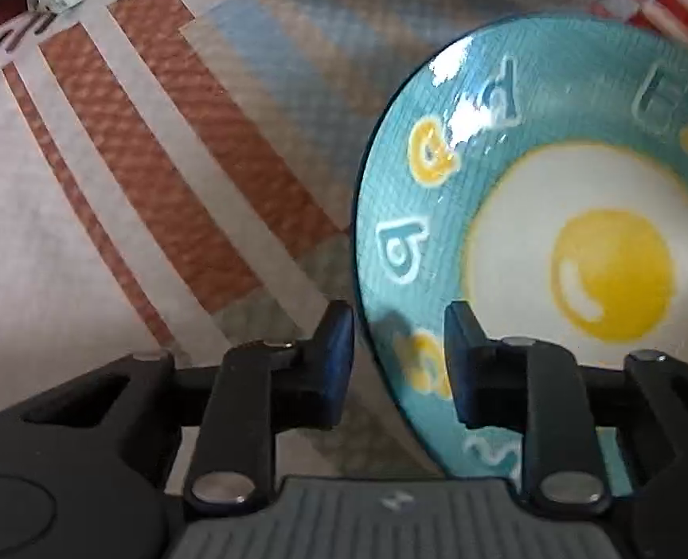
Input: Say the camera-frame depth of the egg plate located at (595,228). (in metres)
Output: 0.210
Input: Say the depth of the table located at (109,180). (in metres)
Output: 0.205
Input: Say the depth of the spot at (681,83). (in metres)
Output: 0.212
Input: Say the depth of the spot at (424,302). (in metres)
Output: 0.187
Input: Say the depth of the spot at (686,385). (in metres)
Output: 0.084
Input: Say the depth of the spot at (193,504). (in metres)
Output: 0.064
